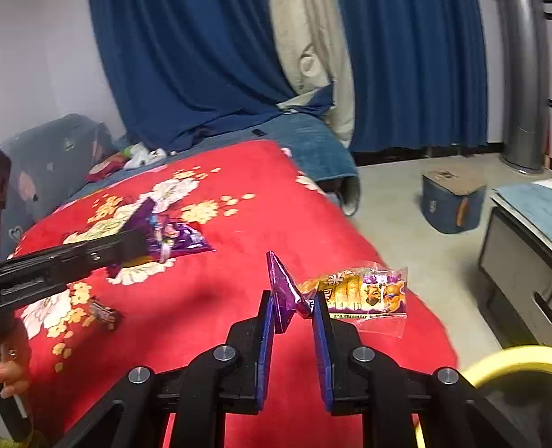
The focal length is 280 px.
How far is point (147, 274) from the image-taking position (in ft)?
1.095

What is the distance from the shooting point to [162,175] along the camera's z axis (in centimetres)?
64.8

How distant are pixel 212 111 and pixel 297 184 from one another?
137.1 centimetres

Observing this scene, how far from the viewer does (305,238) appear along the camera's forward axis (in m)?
0.331

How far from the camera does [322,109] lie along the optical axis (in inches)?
58.82

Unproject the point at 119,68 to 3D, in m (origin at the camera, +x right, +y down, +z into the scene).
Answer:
(-1.009, -0.987, 1.359)

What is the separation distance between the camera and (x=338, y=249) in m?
0.302

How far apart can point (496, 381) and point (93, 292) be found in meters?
0.512

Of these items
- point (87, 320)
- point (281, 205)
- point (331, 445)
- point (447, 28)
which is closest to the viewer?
point (331, 445)

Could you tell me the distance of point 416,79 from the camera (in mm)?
1540

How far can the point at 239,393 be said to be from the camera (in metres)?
0.064

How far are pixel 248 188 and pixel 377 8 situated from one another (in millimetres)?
1694

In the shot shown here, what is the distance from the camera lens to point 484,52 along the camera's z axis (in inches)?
50.75

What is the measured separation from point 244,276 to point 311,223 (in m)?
0.114

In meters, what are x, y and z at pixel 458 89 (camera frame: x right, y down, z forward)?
(1.312, -1.005, 1.529)

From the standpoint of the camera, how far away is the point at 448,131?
1700 millimetres

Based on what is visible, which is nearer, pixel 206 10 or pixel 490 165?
pixel 206 10

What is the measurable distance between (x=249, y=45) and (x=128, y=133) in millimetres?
974

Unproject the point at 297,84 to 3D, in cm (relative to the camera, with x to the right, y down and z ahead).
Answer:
(11.7, -84.4, 153.0)

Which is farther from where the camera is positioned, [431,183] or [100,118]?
[100,118]

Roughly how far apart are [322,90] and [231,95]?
0.580 m

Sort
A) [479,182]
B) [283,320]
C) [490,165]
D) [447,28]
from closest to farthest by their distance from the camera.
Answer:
[283,320] → [479,182] → [447,28] → [490,165]

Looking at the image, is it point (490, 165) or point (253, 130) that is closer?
point (253, 130)
